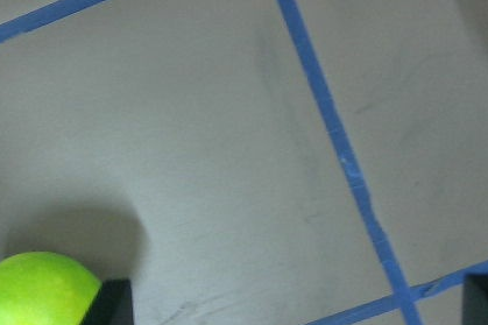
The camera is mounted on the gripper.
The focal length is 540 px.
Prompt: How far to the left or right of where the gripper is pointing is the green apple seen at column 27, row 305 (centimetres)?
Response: 13.6 centimetres to the left

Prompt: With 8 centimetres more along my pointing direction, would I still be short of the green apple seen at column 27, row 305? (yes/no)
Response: Yes

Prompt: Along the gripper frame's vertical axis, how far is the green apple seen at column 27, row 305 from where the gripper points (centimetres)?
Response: 7.3 centimetres down

